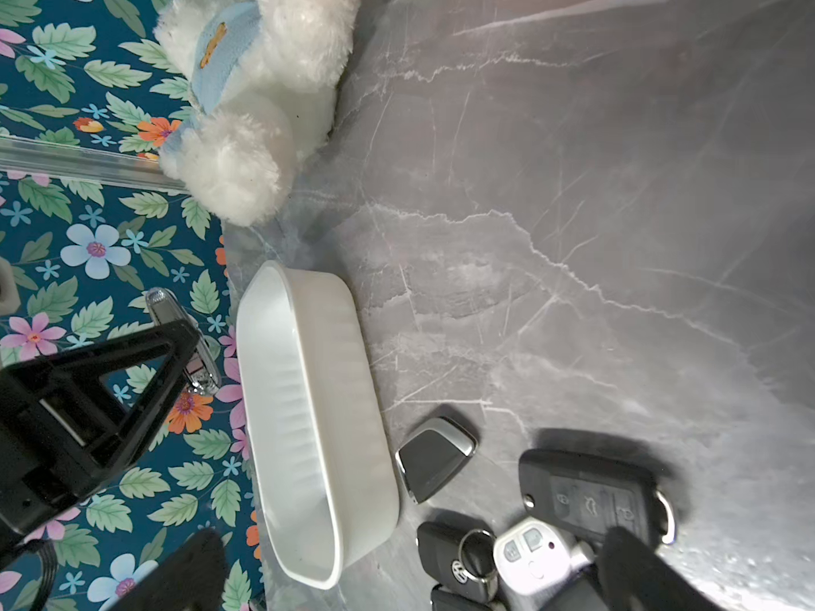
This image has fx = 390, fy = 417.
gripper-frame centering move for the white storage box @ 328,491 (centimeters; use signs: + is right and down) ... [-5, +12]
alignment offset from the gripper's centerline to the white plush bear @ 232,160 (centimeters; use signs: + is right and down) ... [-10, -7]
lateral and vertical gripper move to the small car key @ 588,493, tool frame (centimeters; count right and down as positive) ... [+8, +5]
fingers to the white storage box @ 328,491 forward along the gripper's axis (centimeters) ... 13
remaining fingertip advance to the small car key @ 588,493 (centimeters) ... 6
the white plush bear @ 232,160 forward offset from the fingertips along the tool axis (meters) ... 0.19
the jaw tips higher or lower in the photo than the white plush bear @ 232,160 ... lower
